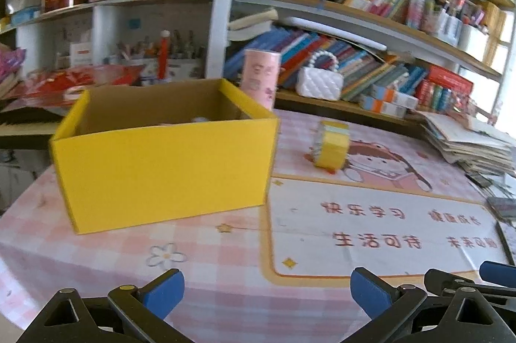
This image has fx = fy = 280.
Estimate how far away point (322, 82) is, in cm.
70.4
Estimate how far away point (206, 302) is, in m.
0.251
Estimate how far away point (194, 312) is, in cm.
26.0
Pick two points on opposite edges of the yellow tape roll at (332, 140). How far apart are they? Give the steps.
Real size ≈ 7.8 cm
Edge pixels: (326, 168), (336, 122)
Size in the image = √((336 - 326)² + (168 - 122)²) = 47 px
